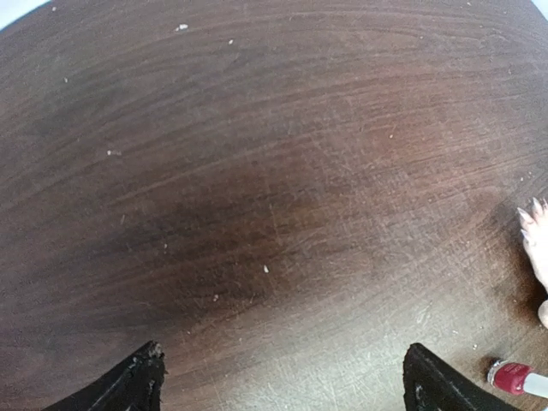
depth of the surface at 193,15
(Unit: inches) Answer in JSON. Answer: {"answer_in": 9.2}
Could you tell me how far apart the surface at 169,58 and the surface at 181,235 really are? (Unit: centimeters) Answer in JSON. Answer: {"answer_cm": 16.0}
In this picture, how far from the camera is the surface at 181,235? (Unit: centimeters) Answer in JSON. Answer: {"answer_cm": 19.3}
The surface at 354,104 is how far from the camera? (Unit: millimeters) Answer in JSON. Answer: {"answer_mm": 227}
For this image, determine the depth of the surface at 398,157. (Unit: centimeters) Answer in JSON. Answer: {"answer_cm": 22.1}
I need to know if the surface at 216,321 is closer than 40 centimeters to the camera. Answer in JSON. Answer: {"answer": true}
